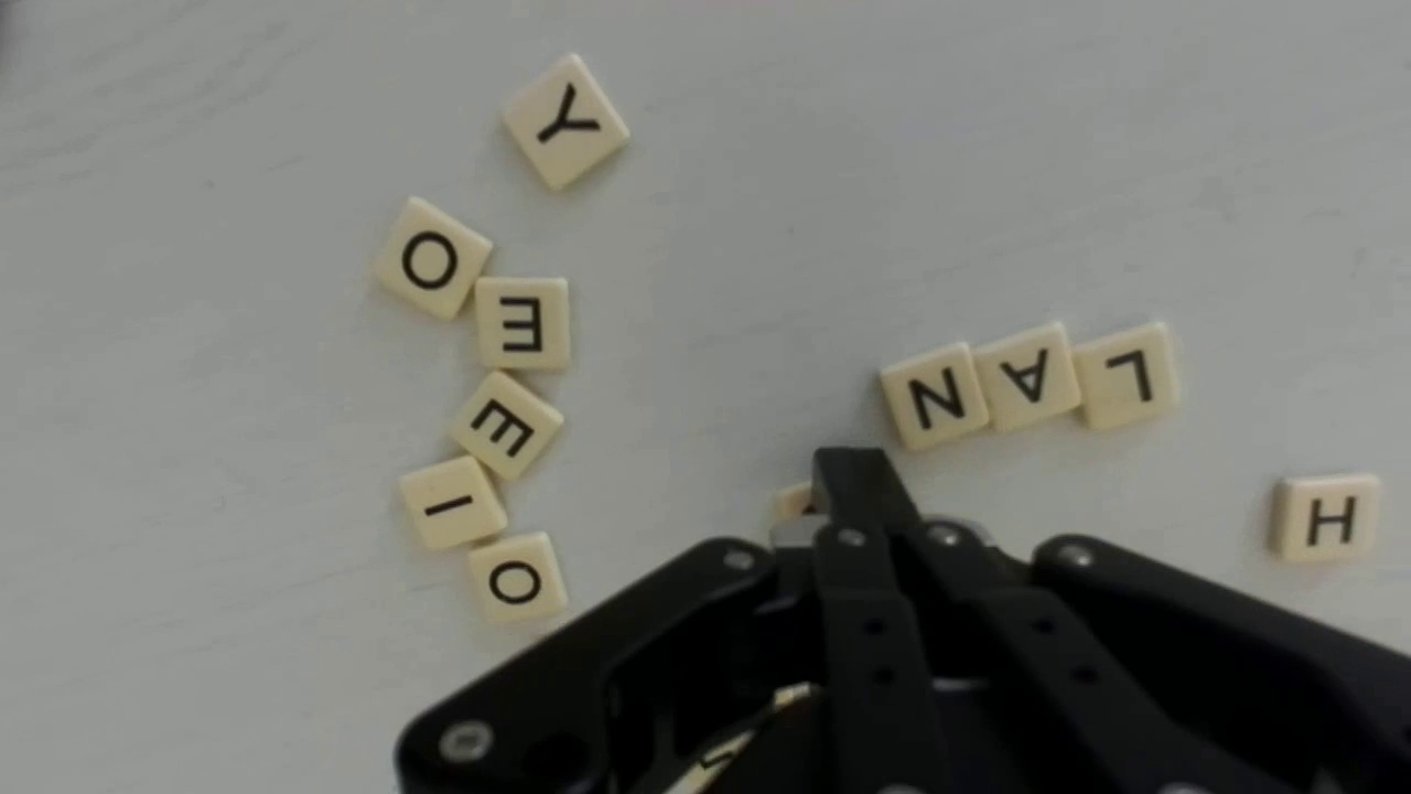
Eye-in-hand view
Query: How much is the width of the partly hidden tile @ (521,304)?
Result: 1.9cm
